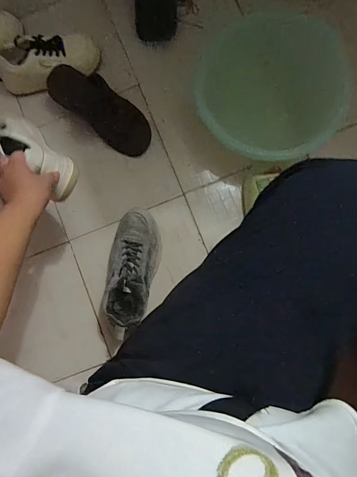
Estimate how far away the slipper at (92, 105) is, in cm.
73.8
